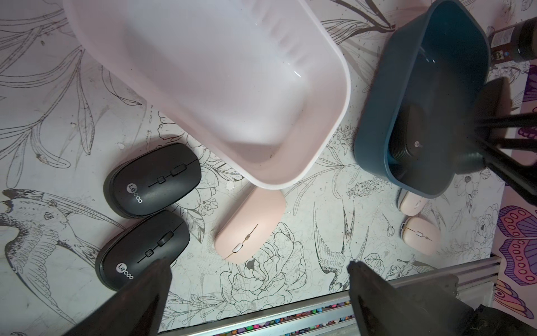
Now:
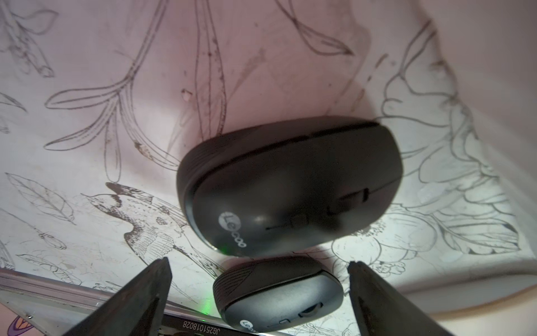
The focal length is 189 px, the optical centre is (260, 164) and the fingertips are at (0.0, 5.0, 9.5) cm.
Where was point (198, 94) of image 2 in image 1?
[79, 124]
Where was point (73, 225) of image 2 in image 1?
out of view
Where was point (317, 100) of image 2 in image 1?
[135, 120]
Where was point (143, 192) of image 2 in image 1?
[36, 191]
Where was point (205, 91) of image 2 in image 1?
[83, 122]
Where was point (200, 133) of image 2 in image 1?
[81, 142]
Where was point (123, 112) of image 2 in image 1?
[32, 138]
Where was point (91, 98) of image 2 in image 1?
[11, 132]
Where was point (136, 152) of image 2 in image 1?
[36, 161]
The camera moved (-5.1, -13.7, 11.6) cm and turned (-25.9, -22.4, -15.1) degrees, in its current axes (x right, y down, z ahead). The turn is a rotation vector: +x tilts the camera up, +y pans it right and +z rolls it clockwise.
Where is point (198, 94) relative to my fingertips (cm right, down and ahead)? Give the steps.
In image 1: (79, 124)
Lens distortion: small
Without the rotation = (79, 124) rotated by (25.9, 22.4, 15.1) degrees = (186, 3)
Disparity in y = 3 − 94 = -91 px
Pixels from centre = 3 − 164 = -161 px
Depth = (focal length × move down − pixels from centre × move ahead) / disparity = (189 × (-13.7) − (-161) × 11.6) / (-91) = (-2589.3 − (-1867.6)) / (-91) = -721.7 / (-91) = 7.9 cm
Right of the camera = (x − centre x) × depth / focal length = (198 − 260) × 7.9 / 189 = -2.6 cm
Down from the camera = (y − centre y) × depth / focal length = (94 − 164) × 7.9 / 189 = -2.9 cm
Offset = (right, down, depth) − fingertips = (-2.6, -2.9, 7.9) − (0.0, 5.0, 9.5) = (-2.6, -7.9, -1.6) cm
Between the fingers? no
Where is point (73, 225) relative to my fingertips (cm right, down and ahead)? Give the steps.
In image 1: out of view, so can't triangulate
Estimated depth ≈ 14.9 cm
Right of the camera ≈ -14.8 cm
Down from the camera ≈ 4.5 cm
Offset = (right, down, depth) − fingertips = (-14.8, 4.5, 14.9) − (0.0, 5.0, 9.5) = (-14.8, -0.5, 5.4) cm
Between the fingers? no
